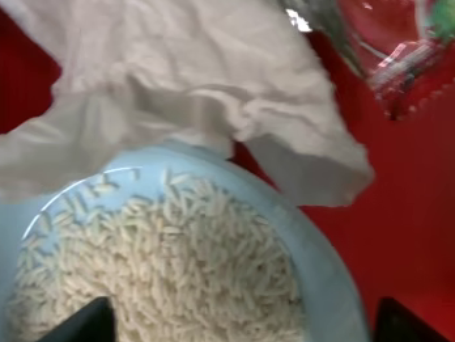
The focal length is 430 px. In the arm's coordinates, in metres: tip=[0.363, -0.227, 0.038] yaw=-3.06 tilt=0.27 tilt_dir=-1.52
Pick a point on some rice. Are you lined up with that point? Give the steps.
Rice: at (182, 254)
Going straight down, the gripper lands at: (243, 276)
Offset right in the picture ≈ -0.018 m
Offset up in the picture ≈ 0.005 m
Picture right, in the arm's axes = (cos(yaw), sin(yaw)) = (cos(-3.06), sin(-3.06)) = (-0.997, -0.082)
Picture up, in the arm's axes = (-sin(yaw), cos(yaw)) = (0.082, -0.997)
Move = offset right × picture right + offset up × picture up = -0.018 × (-0.997, -0.082) + 0.005 × (0.082, -0.997) = (0.018, -0.004) m
Goal = tip + move = (0.363, -0.227) + (0.018, -0.004) = (0.381, -0.231) m
Distance to move = √(0.018² + (-0.004)²) = 0.018 m
Lined up (within 0.02 m)? 0.018 < 0.02, so yes
